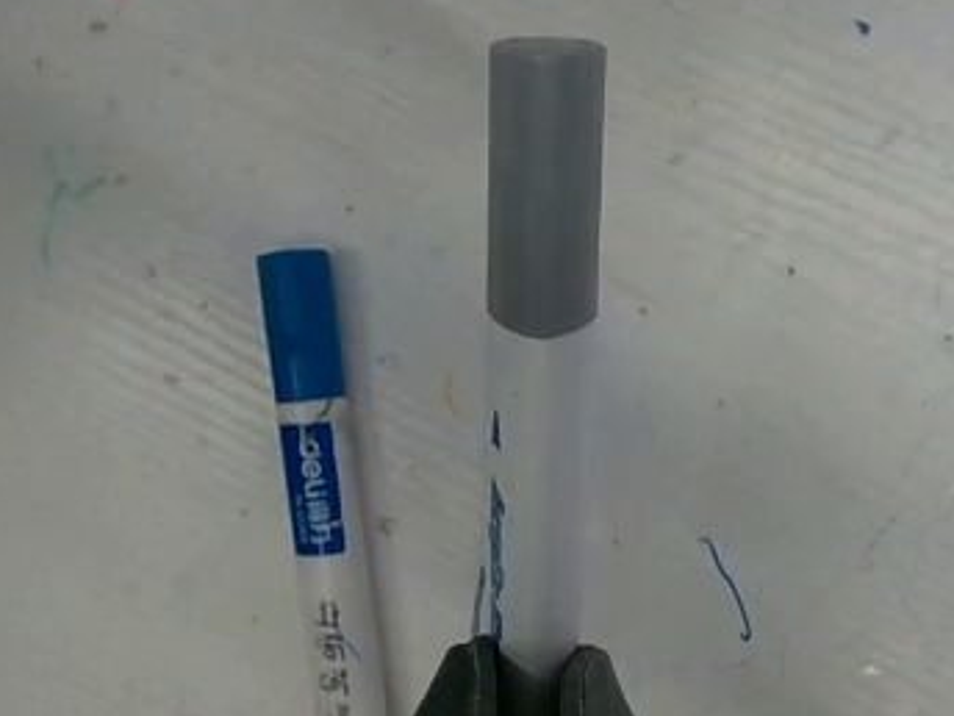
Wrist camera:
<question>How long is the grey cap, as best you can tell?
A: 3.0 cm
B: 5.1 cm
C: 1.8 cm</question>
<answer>A</answer>
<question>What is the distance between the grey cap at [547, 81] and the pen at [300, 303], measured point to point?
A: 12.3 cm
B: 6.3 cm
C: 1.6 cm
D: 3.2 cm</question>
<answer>A</answer>
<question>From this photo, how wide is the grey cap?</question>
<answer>1.2 cm</answer>
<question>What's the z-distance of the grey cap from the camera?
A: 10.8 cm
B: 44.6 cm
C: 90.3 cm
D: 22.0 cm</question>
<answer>A</answer>
